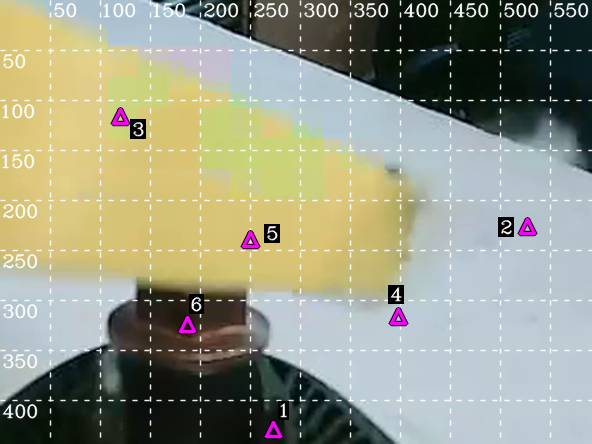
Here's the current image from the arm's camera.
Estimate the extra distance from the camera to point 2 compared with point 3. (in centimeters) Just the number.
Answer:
30
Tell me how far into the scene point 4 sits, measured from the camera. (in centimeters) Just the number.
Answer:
32
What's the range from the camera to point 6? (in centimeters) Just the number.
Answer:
12
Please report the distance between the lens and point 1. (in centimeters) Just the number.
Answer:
12
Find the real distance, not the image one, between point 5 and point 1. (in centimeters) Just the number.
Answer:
3
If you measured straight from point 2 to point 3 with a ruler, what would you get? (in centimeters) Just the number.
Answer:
33
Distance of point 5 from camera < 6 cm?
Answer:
Nope.
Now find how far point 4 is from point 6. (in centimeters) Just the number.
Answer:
21
